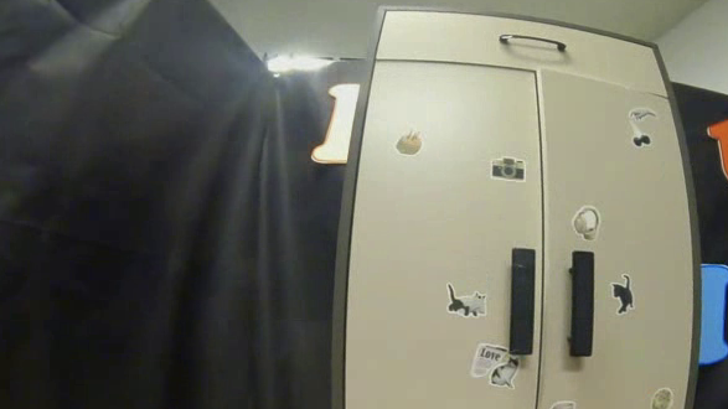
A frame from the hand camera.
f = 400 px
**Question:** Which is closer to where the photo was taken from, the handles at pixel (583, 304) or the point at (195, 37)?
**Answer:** It looks like the handles at pixel (583, 304) is nearer.

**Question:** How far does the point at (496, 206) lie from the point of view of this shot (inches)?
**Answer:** 18.7 in from the camera.

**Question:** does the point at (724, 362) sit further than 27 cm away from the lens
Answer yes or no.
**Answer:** Yes.

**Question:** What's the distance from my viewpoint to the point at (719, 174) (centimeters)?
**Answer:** Looks like 75.8 cm.

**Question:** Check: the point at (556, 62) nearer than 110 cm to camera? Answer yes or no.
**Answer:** Yes.

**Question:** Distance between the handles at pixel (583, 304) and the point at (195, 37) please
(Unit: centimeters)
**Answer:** Somewhere around 95.2 cm.

